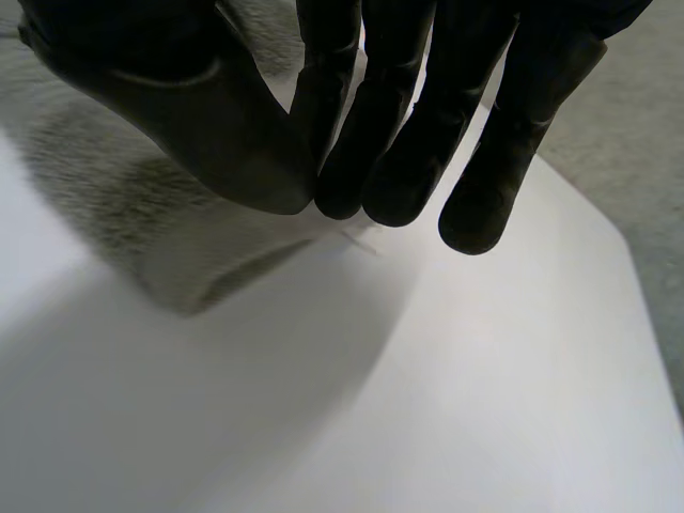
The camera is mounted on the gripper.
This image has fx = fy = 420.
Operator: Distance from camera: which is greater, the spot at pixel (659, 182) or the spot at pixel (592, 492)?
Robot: The spot at pixel (659, 182)
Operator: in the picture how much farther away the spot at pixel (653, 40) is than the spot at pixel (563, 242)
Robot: 3.9 inches
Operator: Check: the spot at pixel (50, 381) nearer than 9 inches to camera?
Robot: Yes
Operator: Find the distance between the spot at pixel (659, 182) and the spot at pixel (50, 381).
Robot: 27.7 inches
